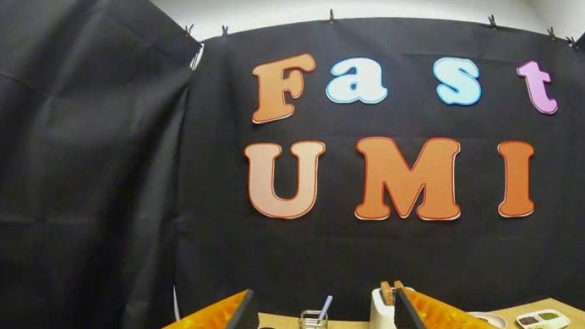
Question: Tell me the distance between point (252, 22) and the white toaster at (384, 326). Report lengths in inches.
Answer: Looks like 66.6 inches.

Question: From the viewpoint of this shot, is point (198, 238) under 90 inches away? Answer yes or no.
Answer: Yes

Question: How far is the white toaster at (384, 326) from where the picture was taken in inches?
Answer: Approximately 18.7 inches.

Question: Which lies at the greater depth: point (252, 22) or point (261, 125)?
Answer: Point (252, 22).

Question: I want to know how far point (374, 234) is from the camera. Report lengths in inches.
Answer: It's 32.1 inches away.

